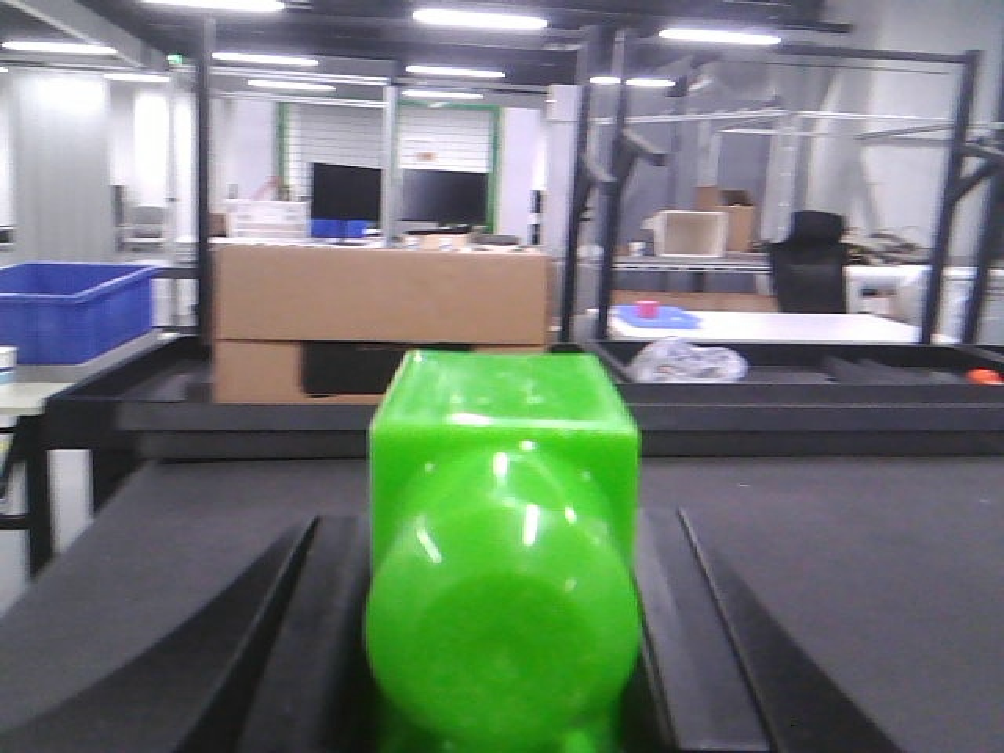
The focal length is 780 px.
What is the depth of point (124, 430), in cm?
103.2
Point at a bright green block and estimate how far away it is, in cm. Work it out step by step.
Location: (504, 628)
Opposite edges: (374, 552), (631, 552)
Span in the image = 631 − 374 = 257 px
Actual span ≈ 2.9 cm
Depth = focal length × actual span / span in the image = 780 × 2.9 / 257 = 8.8 cm
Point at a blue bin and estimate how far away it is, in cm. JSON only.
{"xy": [65, 312], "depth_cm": 149.5}
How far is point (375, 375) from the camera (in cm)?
109.6
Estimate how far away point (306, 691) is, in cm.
8.2
